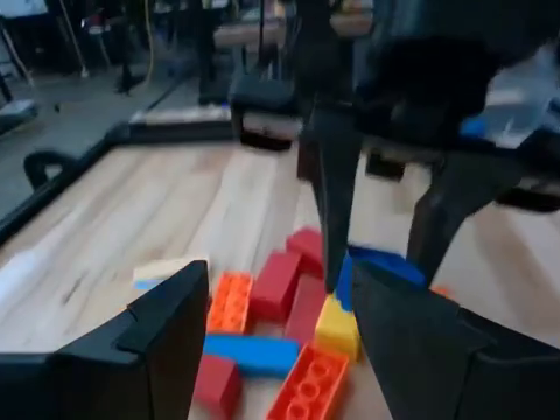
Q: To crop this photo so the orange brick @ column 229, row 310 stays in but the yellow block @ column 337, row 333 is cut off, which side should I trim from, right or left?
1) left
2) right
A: 2
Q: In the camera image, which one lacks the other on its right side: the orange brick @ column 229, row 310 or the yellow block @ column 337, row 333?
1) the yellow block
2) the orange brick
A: 1
